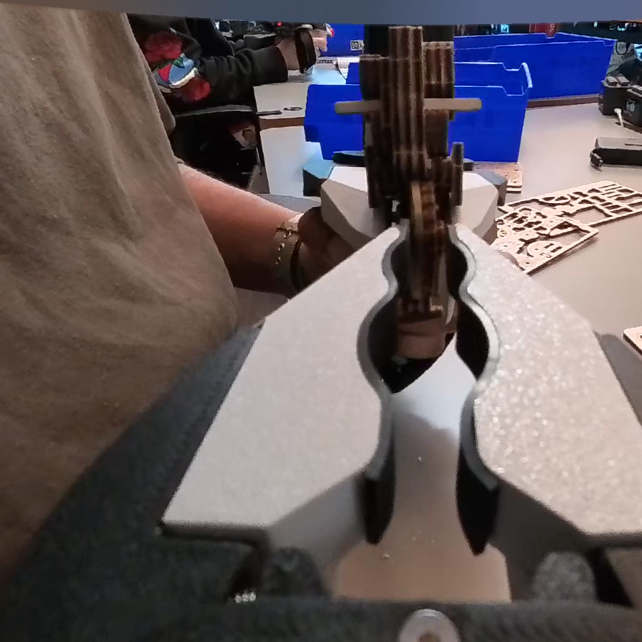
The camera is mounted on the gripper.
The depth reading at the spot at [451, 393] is thirteen inches.
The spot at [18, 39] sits seven inches from the camera.
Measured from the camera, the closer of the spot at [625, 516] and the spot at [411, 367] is the spot at [625, 516].
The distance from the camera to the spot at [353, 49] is fifty-nine inches.
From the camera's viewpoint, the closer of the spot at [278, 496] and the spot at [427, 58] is the spot at [278, 496].
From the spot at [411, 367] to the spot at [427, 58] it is seven inches.
